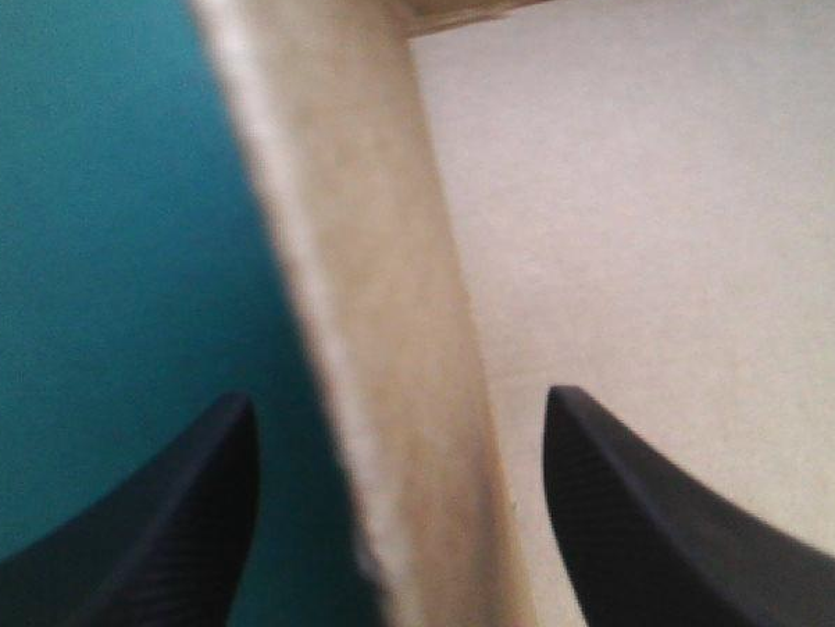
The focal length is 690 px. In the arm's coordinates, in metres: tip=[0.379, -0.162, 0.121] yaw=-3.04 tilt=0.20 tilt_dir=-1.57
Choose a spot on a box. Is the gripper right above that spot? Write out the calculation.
Box: at (527, 189)
Spot straight below the gripper: (399, 373)
Offset right in the picture: about 0.028 m
Offset up in the picture: about 0.041 m
Picture right, in the arm's axes = (cos(yaw), sin(yaw)) = (cos(-3.04), sin(-3.04)) = (-0.995, -0.101)
Picture up, in the arm's axes = (-sin(yaw), cos(yaw)) = (0.101, -0.995)
Move = offset right * picture right + offset up * picture up = 0.028 * (-0.995, -0.101) + 0.041 * (0.101, -0.995) = (-0.024, -0.044) m
New position = tip + move = (0.379, -0.162) + (-0.024, -0.044) = (0.355, -0.206) m
Length of the move = sqrt((-0.024)^2 + (-0.044)^2) = 0.050 m
Lined up (within 0.02 m)? 0.050 >= 0.02, so no
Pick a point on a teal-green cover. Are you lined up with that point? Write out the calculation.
Teal-green cover: at (121, 299)
Spot straight below the gripper: (399, 373)
Offset right in the picture: about -0.060 m
Offset up in the picture: about 0.019 m
Picture right, in the arm's axes = (cos(yaw), sin(yaw)) = (cos(-3.04), sin(-3.04)) = (-0.995, -0.101)
Picture up, in the arm's axes = (-sin(yaw), cos(yaw)) = (0.101, -0.995)
Move = offset right * picture right + offset up * picture up = -0.060 * (-0.995, -0.101) + 0.019 * (0.101, -0.995) = (0.062, -0.013) m
New position = tip + move = (0.379, -0.162) + (0.062, -0.013) = (0.441, -0.175) m
Length of the move = sqrt(0.062^2 + (-0.013)^2) = 0.063 m
Lined up (within 0.02 m)? 0.063 >= 0.02, so no
